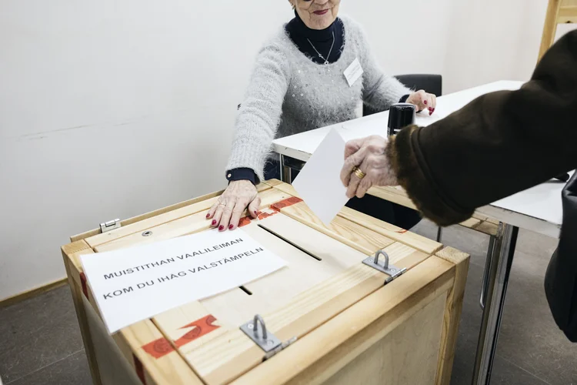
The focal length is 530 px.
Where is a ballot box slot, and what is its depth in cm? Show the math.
Position in the image: (290, 242)
Edges: (257, 225), (321, 260)
Size in the image = sqrt((321 - 257)^2 + (260 - 225)^2) = 73 px
Actual size ≈ 11.1 cm
Depth = focal length * actual size / size in the image = 530 * 11.1 / 73 = 80.6 cm
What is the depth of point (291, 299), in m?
0.708
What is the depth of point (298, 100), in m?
1.351
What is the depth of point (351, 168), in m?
0.758
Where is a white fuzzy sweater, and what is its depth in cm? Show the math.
Position in the image: (305, 94)
Edges: (235, 132), (375, 60)
Size in the image = sqrt((375 - 235)^2 + (132 - 60)^2) = 157 px
Actual size ≈ 40.1 cm
Depth = focal length * actual size / size in the image = 530 * 40.1 / 157 = 135.4 cm
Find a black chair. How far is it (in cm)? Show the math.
Position in the image: (416, 85)
Edges: (362, 107), (441, 76)
Size in the image = sqrt((441 - 362)^2 + (107 - 76)^2) = 85 px
Actual size ≈ 31.2 cm
Depth = focal length * actual size / size in the image = 530 * 31.2 / 85 = 194.5 cm
